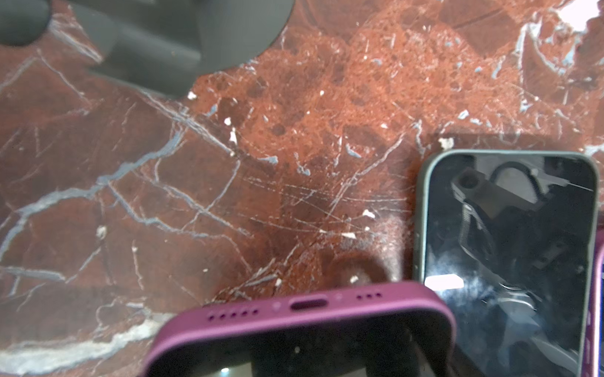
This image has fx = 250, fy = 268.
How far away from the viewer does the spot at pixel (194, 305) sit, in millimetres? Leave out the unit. 101
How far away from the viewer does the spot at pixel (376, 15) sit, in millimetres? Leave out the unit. 93
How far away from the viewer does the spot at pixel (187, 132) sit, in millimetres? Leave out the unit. 95
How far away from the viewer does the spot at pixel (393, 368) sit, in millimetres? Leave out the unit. 62
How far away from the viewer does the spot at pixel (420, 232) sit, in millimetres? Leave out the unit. 95
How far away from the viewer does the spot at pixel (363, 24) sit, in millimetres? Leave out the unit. 93
